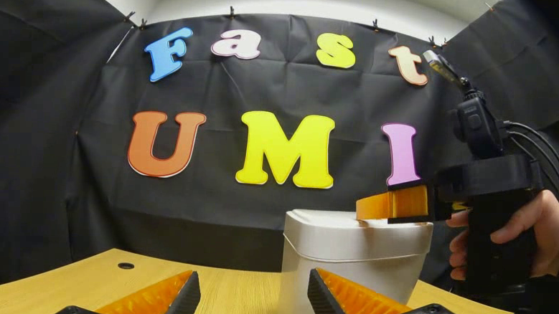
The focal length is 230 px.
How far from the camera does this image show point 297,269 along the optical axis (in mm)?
232

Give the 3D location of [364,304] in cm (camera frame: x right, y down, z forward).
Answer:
(4.8, 8.6, 9.1)

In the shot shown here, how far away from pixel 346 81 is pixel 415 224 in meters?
0.799

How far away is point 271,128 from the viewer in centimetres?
78.4

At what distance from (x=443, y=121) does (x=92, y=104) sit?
1.442m

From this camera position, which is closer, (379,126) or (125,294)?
(125,294)

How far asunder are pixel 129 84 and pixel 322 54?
83.2 centimetres

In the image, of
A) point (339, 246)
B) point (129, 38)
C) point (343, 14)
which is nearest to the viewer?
point (339, 246)

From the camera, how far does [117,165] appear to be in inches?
26.10

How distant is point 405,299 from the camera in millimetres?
215

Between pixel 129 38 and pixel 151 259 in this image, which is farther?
pixel 129 38

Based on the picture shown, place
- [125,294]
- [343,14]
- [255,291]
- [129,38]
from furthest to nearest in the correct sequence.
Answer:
1. [343,14]
2. [129,38]
3. [255,291]
4. [125,294]

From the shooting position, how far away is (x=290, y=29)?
2.984 ft

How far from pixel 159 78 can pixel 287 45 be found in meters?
0.560

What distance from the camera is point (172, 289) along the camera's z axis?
10.0cm

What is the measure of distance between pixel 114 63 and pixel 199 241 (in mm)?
942

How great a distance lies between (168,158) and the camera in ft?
2.351

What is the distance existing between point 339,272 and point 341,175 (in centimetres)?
59.1

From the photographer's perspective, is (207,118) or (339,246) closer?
(339,246)

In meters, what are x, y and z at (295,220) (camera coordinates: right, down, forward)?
(0.021, 0.091, 0.282)

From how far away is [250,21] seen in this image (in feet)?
3.004

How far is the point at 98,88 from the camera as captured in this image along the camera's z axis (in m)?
0.696

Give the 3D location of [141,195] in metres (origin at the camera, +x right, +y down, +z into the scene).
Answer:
(-0.460, 0.137, 0.653)
